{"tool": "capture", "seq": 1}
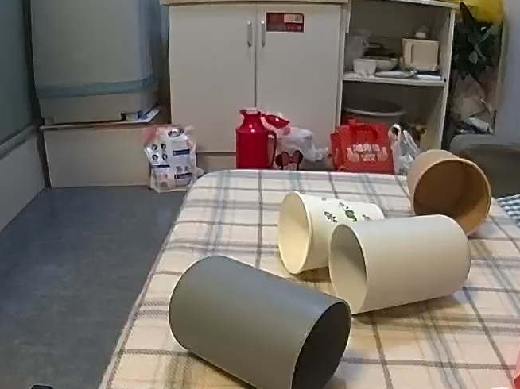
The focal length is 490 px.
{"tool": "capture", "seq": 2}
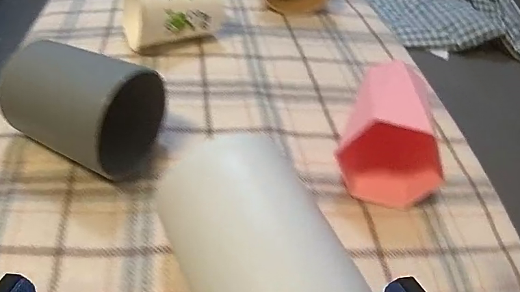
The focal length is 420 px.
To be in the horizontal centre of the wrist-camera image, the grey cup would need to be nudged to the right.
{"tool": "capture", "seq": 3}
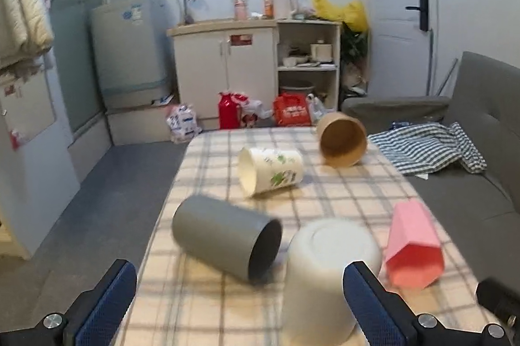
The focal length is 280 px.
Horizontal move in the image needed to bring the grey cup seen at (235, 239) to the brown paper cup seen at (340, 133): right.
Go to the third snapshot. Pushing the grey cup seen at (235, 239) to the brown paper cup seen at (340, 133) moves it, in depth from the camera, farther
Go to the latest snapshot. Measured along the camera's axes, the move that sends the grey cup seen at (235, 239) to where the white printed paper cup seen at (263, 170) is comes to 4 centimeters right, 7 centimeters up and 13 centimeters forward.
